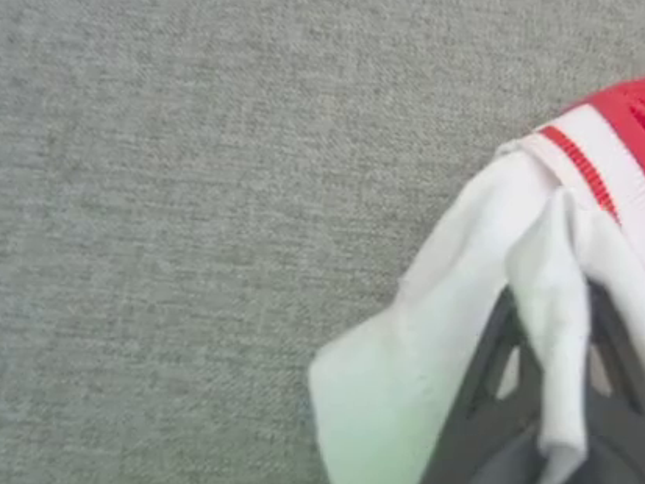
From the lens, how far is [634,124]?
5.27 inches

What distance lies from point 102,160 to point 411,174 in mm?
55

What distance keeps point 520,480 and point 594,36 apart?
118 mm

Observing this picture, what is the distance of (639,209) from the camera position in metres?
0.13

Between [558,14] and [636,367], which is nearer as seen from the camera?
[636,367]

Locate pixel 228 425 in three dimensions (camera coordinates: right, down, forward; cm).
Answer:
(-1.5, 3.0, 13.2)

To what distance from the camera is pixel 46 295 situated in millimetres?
141

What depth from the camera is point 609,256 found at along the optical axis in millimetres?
88

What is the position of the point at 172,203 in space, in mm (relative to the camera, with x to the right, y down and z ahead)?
(-25, -7, 146)

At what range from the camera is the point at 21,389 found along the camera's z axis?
135mm

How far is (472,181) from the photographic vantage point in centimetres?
13.4

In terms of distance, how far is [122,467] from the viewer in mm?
131

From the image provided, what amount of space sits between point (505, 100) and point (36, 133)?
8.7cm

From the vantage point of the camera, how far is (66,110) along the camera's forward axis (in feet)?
0.51

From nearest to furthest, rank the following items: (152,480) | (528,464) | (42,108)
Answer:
1. (528,464)
2. (152,480)
3. (42,108)
